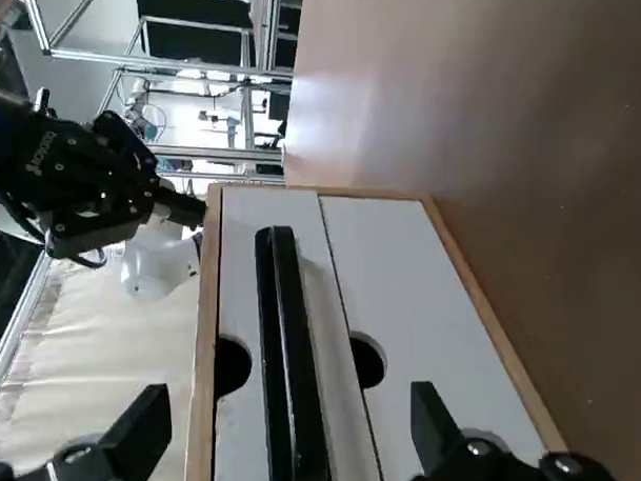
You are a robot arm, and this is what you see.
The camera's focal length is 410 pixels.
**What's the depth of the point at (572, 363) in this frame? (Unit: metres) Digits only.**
0.228

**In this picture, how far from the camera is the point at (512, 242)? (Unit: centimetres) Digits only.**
27.9

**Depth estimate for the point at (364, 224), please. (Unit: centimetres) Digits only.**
34.2

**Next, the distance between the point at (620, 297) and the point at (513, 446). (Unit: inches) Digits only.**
3.9

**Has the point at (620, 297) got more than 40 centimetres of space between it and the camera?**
no

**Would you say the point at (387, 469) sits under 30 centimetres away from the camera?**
yes

